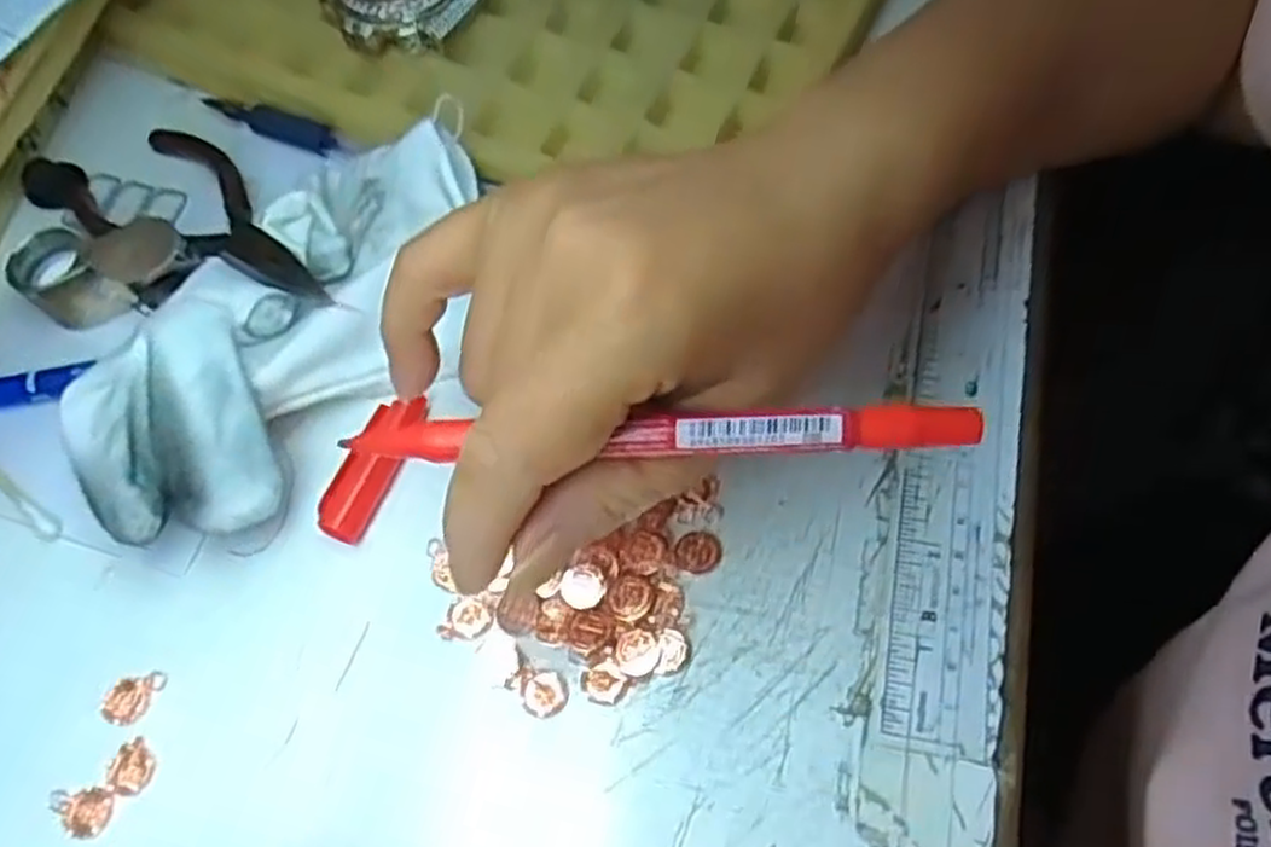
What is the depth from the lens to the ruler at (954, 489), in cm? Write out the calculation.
Opposite edges: (984, 197), (943, 760)
Actual span parallel to the image plane ≈ 15.6 cm
Span in the image = √((984 − 943)² + (760 − 197)²) = 564 px
Focal length ≈ 950 px
Depth = focal length × actual span ÷ span in the image = 950 × 15.6 ÷ 564 = 26.3 cm
